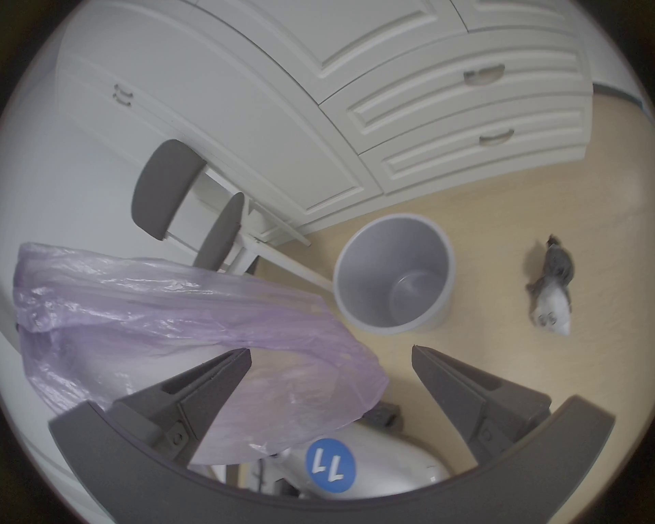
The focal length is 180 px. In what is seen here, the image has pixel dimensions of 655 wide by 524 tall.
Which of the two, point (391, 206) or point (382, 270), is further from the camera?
point (391, 206)

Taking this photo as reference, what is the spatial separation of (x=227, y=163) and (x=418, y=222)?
0.663 m

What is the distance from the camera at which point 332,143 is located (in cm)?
45.7

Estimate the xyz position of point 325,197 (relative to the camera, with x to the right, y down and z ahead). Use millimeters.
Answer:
(-7, -256, 671)

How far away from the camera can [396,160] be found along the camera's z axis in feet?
1.537

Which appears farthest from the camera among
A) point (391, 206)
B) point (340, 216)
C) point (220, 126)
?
point (340, 216)

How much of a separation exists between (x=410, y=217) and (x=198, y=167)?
2.279 feet

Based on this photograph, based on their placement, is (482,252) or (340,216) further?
(340,216)

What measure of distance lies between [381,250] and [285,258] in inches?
9.66

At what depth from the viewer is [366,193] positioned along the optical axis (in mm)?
616

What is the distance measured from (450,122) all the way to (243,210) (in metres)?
0.612

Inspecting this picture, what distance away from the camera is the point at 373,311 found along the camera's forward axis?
41.4cm

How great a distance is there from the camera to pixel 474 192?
0.450 m

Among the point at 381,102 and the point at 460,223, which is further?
the point at 460,223

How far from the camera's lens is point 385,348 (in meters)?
0.461

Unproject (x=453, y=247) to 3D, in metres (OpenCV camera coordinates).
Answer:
(0.364, -0.044, 0.445)

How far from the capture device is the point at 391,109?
335 mm

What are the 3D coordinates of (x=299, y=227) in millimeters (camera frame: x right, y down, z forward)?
(-144, -180, 893)

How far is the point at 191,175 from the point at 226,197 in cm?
22.7

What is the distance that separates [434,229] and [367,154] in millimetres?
340

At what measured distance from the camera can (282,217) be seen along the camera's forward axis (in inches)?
32.55

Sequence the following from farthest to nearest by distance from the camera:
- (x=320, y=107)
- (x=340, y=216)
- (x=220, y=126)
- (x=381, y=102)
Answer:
(x=340, y=216), (x=220, y=126), (x=320, y=107), (x=381, y=102)

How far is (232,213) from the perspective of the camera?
42.1cm
